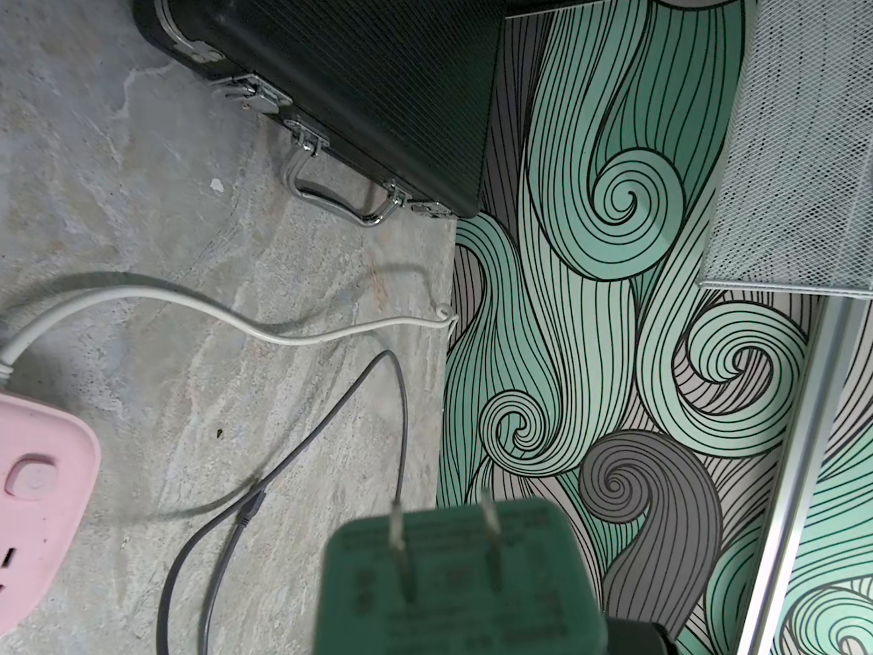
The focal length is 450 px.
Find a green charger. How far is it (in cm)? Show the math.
Pixel: (459, 642)
Edges: (315, 636), (605, 628)
Size in the image = √((605 − 315)² + (636 − 628)²) = 290 px
Physical size ≈ 4.4 cm
Depth = focal length × physical size / size in the image = 450 × 4.4 / 290 = 6.8 cm
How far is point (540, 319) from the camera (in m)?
0.586
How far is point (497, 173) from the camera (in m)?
0.579
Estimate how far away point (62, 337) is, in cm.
21.9
